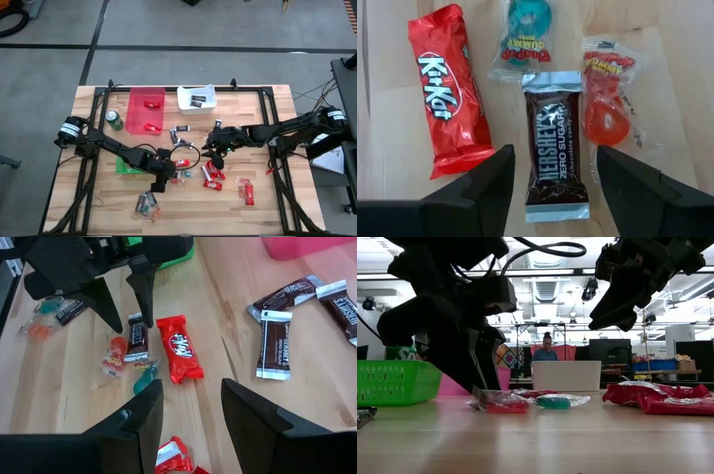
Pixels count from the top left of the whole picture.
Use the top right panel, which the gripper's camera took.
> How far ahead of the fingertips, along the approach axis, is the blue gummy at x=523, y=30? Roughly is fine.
About 0.04 metres.
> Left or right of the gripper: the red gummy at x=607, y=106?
Right.
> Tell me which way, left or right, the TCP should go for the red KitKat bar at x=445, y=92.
Left.
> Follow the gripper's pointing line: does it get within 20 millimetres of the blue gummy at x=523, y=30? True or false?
False.
